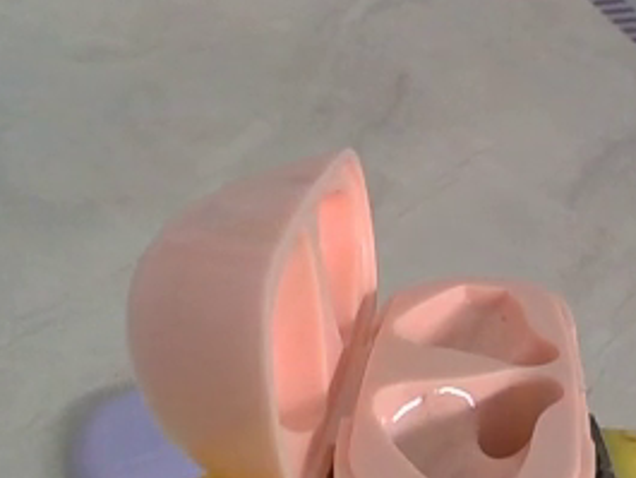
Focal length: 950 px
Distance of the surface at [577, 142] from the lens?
The surface at [577, 142] sits about 581 millimeters away.
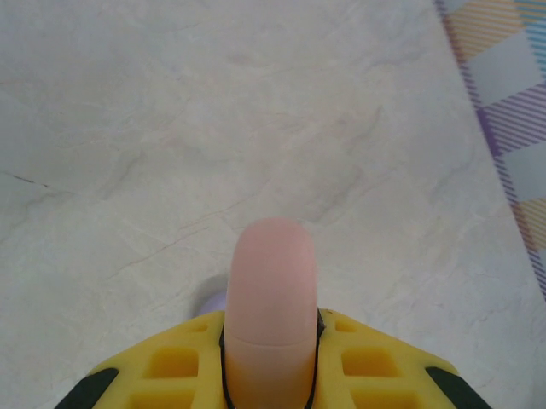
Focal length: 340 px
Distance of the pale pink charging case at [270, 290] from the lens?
The pale pink charging case at [270, 290] sits about 69 millimeters away.
